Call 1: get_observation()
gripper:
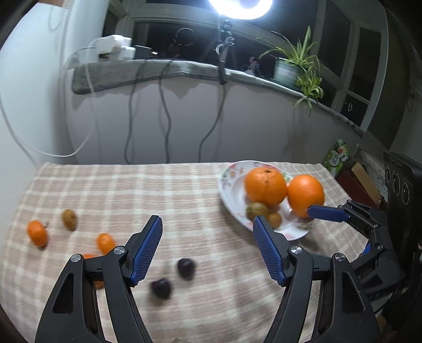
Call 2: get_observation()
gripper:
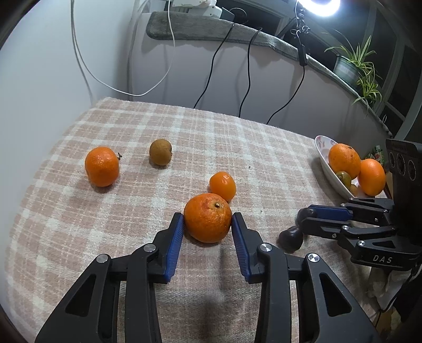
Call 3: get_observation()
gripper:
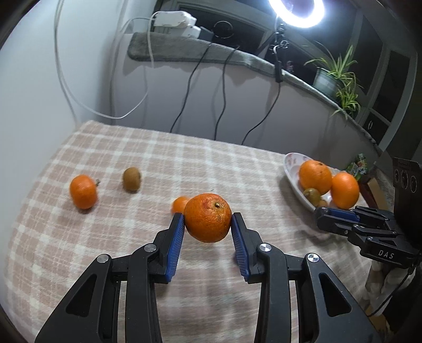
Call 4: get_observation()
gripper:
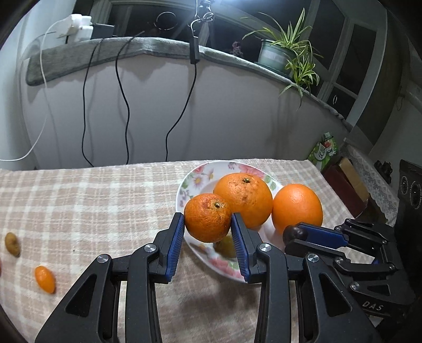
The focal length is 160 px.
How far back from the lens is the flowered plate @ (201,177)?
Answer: around 8.3 inches
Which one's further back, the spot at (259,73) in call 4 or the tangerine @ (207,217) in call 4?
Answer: the spot at (259,73) in call 4
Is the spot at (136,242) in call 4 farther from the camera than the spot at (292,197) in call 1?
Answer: no
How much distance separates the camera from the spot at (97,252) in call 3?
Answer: around 4.5 inches
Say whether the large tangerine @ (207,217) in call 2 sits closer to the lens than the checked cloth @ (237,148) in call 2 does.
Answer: yes
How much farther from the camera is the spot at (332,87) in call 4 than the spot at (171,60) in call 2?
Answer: 38.0 inches
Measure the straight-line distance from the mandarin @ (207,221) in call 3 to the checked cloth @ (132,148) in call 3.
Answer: around 7.4 inches
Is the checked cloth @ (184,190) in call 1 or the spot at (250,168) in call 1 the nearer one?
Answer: the checked cloth @ (184,190) in call 1
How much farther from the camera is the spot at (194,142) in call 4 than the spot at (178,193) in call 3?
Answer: 10.6 inches
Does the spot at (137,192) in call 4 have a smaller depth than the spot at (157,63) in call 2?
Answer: yes
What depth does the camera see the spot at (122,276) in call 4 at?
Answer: around 2.4 inches
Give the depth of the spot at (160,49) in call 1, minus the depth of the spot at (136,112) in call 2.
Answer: 24.6 inches
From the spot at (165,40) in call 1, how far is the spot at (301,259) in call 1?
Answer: around 50.3 inches
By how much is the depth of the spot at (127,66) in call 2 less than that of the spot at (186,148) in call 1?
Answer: 7.3 inches
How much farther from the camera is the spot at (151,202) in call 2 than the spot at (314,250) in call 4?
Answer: 1.5 inches
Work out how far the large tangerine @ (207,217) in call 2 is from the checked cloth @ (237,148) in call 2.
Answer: around 5.0 inches
